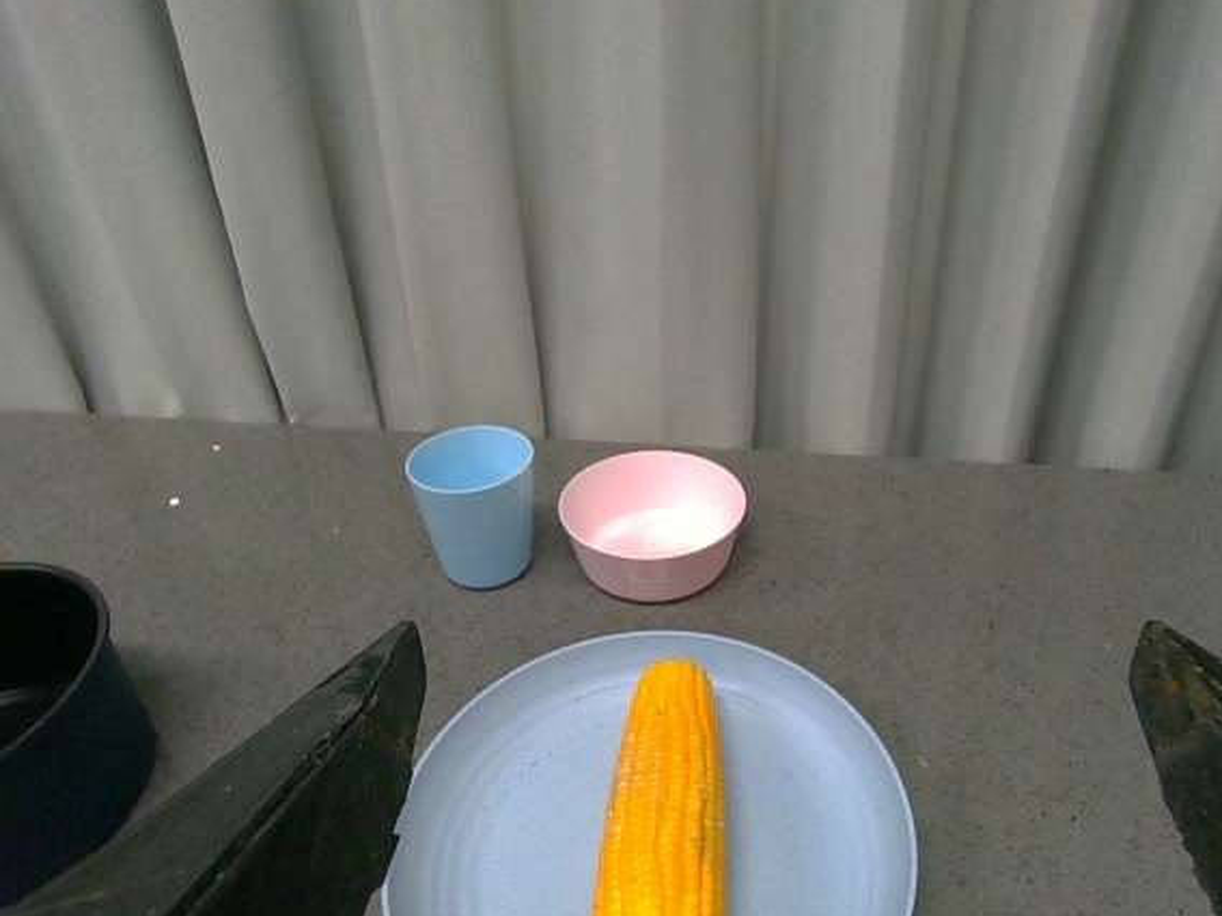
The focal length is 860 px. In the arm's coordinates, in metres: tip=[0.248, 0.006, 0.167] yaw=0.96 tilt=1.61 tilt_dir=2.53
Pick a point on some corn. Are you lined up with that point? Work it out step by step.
Corn: at (662, 861)
Going straight down, the gripper lands: below the picture
Offset right in the picture ≈ -0.024 m
Offset up in the picture ≈ 0.139 m
Picture right, in the arm's axes = (cos(yaw), sin(yaw)) = (cos(0.96), sin(0.96)) = (0.574, 0.819)
Picture up, in the arm's axes = (-sin(yaw), cos(yaw)) = (-0.819, 0.574)
Move = offset right · picture right + offset up · picture up = -0.024 · (0.574, 0.819) + 0.139 · (-0.819, 0.574) = (-0.128, 0.060) m
Target = tip + move = (0.248, 0.006) + (-0.128, 0.060) = (0.120, 0.066) m
Length of the move = √((-0.128)² + 0.060²) = 0.141 m
Lined up (within 0.02 m)? 0.141 ≥ 0.02, so no
